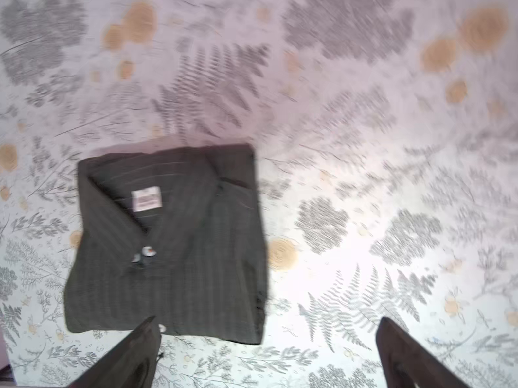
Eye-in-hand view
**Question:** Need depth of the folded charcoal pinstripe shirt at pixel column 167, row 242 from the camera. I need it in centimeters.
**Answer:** 23.9 cm from the camera.

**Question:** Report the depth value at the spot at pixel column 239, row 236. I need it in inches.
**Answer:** Roughly 9.1 in.

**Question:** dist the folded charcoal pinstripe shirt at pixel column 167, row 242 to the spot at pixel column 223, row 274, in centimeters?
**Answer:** 6.8 cm or so.

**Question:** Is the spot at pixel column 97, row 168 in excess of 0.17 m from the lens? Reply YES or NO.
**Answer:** YES.

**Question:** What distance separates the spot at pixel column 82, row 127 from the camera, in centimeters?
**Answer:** 31.0 cm.

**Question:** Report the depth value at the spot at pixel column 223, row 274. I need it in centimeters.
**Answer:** 23.4 cm, roughly.

